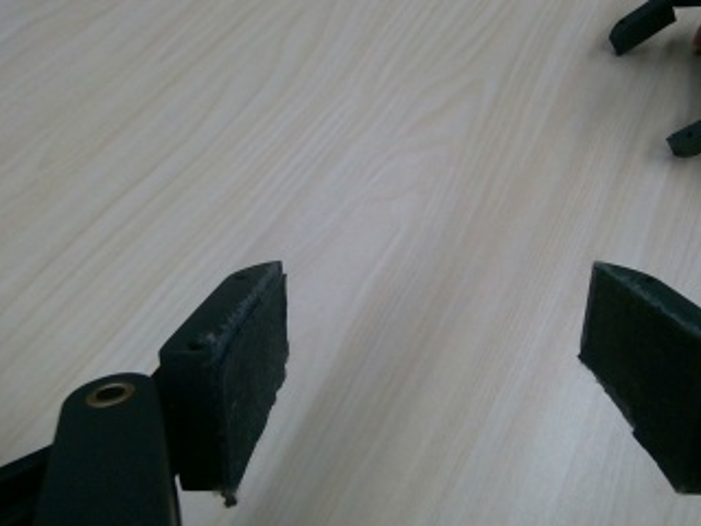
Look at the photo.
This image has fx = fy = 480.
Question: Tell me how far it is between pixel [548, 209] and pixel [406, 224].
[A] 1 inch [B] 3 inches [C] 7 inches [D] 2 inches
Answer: [B]

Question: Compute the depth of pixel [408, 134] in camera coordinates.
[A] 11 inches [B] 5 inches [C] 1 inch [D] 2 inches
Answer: [A]

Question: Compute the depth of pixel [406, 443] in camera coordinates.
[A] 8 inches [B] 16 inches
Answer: [A]

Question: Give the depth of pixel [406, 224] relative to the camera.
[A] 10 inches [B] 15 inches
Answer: [A]

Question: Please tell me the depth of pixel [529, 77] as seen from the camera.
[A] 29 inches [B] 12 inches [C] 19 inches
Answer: [B]

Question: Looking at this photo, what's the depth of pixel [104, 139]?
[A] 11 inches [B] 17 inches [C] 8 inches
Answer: [A]

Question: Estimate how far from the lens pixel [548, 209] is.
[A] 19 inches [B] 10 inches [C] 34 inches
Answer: [B]

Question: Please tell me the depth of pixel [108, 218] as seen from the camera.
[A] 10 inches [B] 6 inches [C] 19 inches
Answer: [A]

